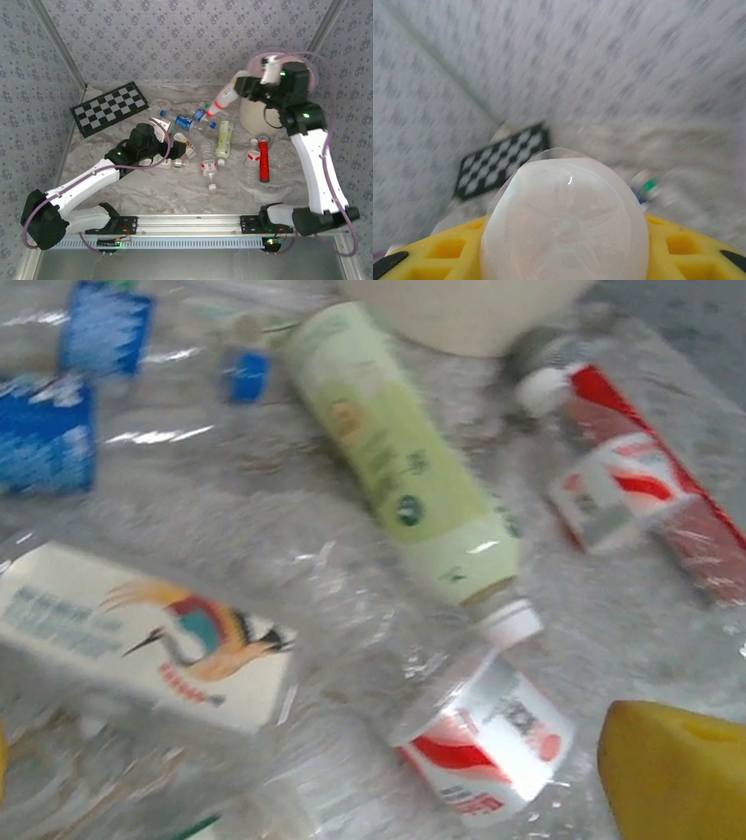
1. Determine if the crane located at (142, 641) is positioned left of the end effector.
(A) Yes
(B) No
(A)
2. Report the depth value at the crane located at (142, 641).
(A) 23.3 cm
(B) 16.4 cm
(A)
